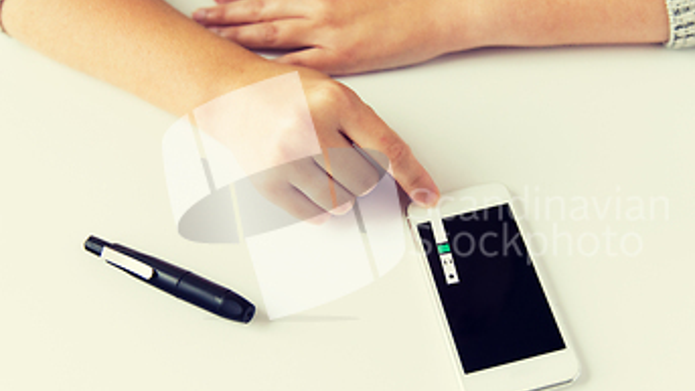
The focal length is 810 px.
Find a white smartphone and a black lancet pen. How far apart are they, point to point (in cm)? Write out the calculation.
White smartphone: pixel (491, 296), depth: about 43.4 cm
Black lancet pen: pixel (175, 280), depth: about 43.5 cm
Offset in the image plane: about 16.9 cm
Depth offset = 43.5 - 43.4 = 0.1 cm
Straight-line distance = sqrt(offset in the image plane^2 + depth offset^2) = sqrt(16.9^2 + 0.1^2) = 16.9 cm
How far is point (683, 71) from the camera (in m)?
0.511
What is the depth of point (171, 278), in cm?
43.5
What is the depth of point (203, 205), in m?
0.474
